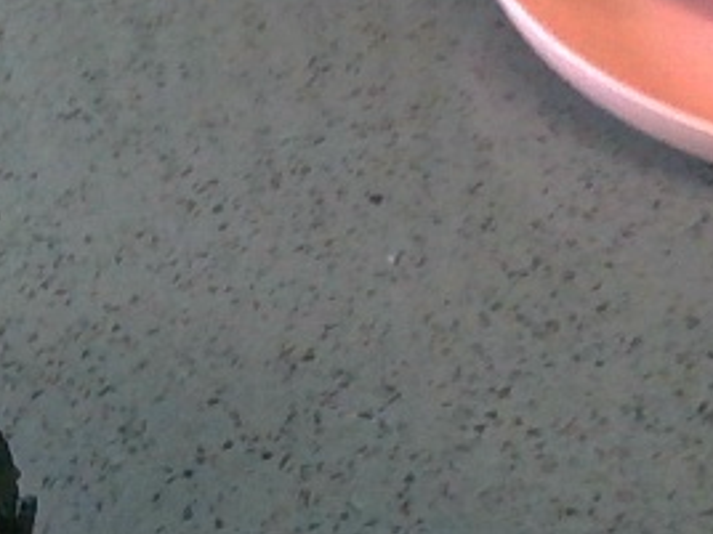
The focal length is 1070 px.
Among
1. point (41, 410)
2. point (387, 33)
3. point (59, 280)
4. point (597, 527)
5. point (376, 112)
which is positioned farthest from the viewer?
point (387, 33)

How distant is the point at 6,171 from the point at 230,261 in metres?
0.069

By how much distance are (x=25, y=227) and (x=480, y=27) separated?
0.139 m

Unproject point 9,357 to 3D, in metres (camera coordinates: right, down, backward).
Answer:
(-0.078, 0.020, -0.238)

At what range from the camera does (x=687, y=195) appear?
26.2 cm

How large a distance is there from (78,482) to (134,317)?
42 mm

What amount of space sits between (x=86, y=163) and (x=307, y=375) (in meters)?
0.090

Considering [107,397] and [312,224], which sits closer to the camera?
[107,397]

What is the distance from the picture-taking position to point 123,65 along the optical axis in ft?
0.988

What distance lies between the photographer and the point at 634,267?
0.813 ft

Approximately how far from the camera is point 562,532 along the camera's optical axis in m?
0.207

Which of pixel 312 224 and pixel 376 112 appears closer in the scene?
pixel 312 224

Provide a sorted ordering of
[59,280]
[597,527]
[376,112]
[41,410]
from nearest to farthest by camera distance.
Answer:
1. [597,527]
2. [41,410]
3. [59,280]
4. [376,112]

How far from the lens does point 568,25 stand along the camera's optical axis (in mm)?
291

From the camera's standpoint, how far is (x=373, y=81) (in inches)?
11.52

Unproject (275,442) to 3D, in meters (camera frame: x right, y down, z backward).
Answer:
(-0.017, 0.036, -0.221)

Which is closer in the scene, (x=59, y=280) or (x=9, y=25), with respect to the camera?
(x=59, y=280)

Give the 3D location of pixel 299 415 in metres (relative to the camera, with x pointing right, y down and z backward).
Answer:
(-0.012, 0.031, -0.225)

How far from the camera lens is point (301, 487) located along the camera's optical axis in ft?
0.704

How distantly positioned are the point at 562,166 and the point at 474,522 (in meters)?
0.101

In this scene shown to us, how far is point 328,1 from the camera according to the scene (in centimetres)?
31.7

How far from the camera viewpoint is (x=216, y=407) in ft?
0.745
